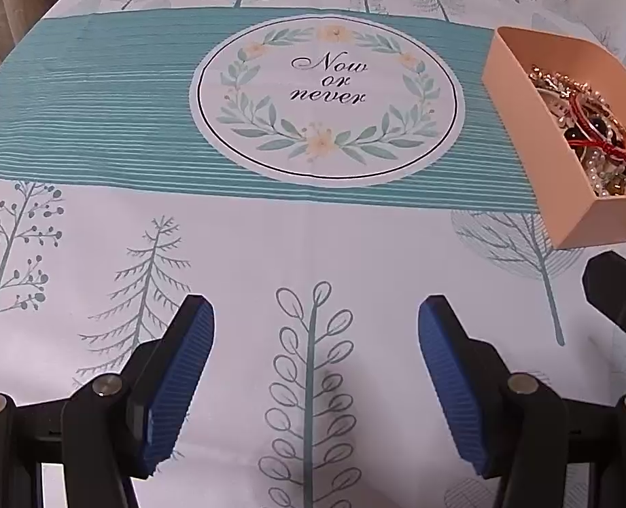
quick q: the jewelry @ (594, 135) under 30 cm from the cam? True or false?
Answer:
True
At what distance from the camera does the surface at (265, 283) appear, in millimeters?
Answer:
208
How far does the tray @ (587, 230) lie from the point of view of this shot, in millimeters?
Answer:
204
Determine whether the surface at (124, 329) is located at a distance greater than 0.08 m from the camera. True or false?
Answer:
True
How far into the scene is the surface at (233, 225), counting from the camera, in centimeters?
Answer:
22.4
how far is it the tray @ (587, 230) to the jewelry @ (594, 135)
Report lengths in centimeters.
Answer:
7.1
